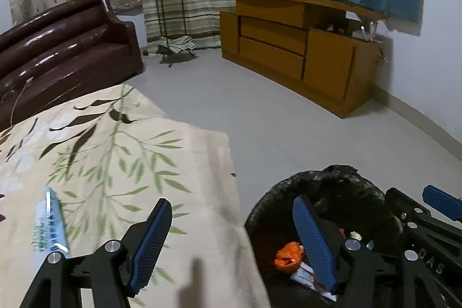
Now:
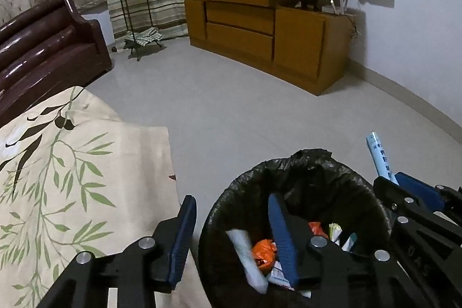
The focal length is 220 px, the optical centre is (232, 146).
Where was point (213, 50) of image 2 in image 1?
[244, 64]
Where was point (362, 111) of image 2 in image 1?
[383, 136]
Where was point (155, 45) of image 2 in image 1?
[187, 54]
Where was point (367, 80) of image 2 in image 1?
[391, 106]
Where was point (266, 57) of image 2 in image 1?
[296, 76]
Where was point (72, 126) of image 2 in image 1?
[128, 121]
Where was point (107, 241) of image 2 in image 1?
[185, 220]
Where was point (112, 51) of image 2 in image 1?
[143, 54]
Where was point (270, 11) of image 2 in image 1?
[303, 32]
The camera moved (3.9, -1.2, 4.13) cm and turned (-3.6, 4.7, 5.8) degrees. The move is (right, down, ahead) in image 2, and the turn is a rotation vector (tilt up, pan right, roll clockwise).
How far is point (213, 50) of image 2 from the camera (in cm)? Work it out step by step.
Match in image 1: (244, 64)
Lens distortion: too large to triangulate
Depth by eye ≈ 173.9 cm
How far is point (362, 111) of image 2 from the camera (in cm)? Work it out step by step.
Match in image 1: (383, 136)
Lens distortion: too large to triangulate
Depth by eye ≈ 114.0 cm
